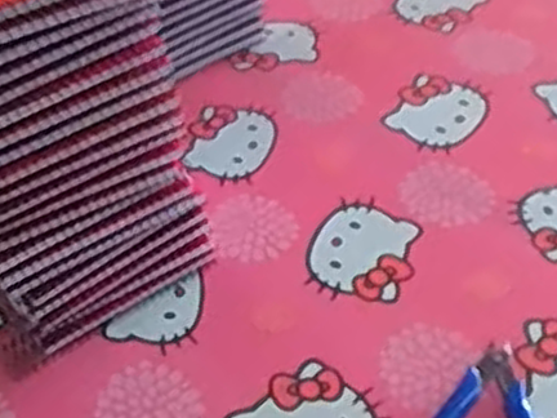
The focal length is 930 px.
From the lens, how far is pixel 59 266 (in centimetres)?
56.4

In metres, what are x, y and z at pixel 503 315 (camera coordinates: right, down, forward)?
(0.143, 0.067, 0.595)

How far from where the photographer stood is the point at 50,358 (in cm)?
59.6

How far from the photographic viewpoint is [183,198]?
1.942ft

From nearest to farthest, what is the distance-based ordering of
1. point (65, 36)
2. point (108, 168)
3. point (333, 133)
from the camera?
1. point (65, 36)
2. point (108, 168)
3. point (333, 133)

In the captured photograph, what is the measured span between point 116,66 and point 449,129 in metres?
0.309

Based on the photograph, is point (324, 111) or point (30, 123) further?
point (324, 111)

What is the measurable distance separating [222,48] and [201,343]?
0.987 ft

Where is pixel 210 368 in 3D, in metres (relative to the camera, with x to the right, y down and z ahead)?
(-0.043, 0.100, 0.585)

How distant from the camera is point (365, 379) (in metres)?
0.569

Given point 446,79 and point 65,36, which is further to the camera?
point 446,79

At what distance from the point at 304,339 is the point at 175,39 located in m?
0.300

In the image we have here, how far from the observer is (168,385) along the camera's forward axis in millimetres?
578

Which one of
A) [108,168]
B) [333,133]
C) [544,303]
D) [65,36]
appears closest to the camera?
[65,36]

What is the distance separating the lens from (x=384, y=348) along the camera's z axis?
585 mm

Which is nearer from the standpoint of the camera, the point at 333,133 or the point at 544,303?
the point at 544,303

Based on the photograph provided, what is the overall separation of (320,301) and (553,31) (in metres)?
0.356

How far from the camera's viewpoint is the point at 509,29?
0.812m

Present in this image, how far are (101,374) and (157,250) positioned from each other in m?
0.086

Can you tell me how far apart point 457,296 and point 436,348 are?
1.73 inches

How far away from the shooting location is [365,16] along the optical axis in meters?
0.847

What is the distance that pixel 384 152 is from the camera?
0.710 meters

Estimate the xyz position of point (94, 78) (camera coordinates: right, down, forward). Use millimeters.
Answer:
(-102, -73, 510)
